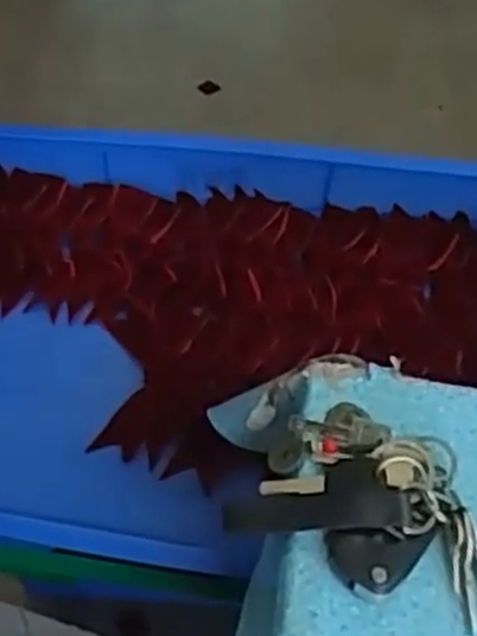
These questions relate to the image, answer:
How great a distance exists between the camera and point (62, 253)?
76.8 cm

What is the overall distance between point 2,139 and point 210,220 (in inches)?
8.29

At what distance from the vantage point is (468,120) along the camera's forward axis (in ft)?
5.410

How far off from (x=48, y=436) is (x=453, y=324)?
364mm

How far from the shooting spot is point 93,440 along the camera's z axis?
2.302 ft

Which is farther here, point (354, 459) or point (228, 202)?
point (228, 202)

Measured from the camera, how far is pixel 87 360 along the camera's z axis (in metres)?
0.734

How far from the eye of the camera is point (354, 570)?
421mm

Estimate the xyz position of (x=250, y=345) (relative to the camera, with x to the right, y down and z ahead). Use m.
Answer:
(0.009, 0.023, 0.742)

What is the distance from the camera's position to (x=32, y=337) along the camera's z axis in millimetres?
746

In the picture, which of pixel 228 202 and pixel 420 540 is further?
pixel 228 202

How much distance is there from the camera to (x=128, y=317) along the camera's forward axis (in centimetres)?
75.3

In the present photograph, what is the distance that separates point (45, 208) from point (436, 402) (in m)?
0.445

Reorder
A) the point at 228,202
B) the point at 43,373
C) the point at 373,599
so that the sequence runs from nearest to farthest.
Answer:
1. the point at 373,599
2. the point at 43,373
3. the point at 228,202

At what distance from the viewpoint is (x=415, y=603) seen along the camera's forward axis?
0.429 metres

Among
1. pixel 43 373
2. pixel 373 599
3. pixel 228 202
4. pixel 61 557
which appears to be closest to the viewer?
pixel 373 599

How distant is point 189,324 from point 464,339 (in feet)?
0.777

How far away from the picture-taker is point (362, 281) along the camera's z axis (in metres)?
0.781

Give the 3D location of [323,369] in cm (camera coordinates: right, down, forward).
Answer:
(4.6, 2.8, 49.0)

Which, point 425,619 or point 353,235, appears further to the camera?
point 353,235

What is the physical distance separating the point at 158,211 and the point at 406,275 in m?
0.233

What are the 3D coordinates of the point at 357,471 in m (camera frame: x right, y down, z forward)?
(0.058, 0.075, 0.439)

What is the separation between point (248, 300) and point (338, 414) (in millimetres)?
298
